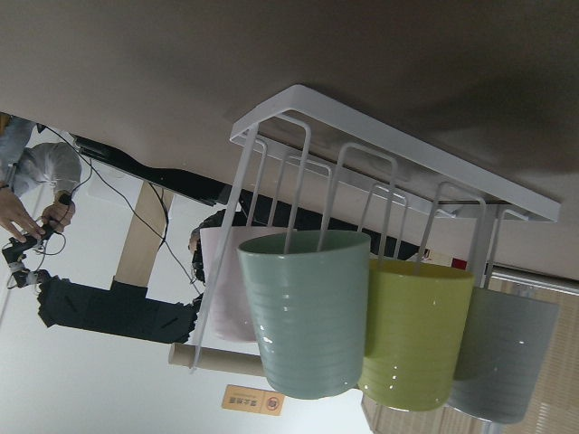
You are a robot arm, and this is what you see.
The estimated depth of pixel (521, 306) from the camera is 258 millimeters.
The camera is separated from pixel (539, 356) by 264 millimeters.
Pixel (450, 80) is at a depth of 182 millimeters.
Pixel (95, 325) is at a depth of 1182 millimeters.
